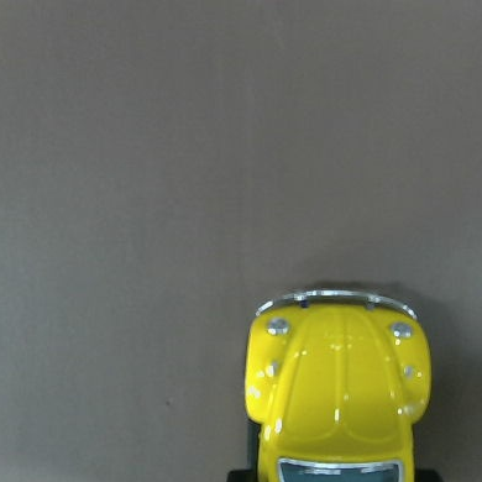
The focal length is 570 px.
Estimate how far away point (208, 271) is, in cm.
15.8
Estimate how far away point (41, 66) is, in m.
0.15
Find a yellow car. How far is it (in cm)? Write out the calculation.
Position in the image: (338, 363)
Endpoints: (258, 441), (412, 441)
Size in the image = 412 - 258 = 154 px
Actual size ≈ 3.7 cm
Distance from the camera = focal length × actual size / size in the image = 570 × 3.7 / 154 = 13.7 cm
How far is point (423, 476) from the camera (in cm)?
14.8
